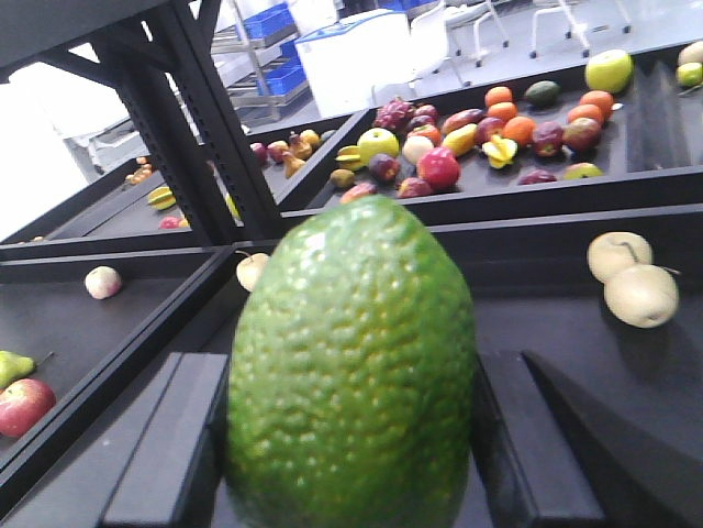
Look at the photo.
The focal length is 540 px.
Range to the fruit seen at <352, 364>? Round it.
10 centimetres

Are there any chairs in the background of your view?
Yes, there are.

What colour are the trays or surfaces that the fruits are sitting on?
The surfaces under the fruits are black.

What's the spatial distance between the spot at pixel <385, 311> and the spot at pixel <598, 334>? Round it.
72 centimetres

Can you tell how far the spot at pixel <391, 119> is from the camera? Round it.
162 centimetres

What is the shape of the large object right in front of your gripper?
Oval, with a bumpy surface

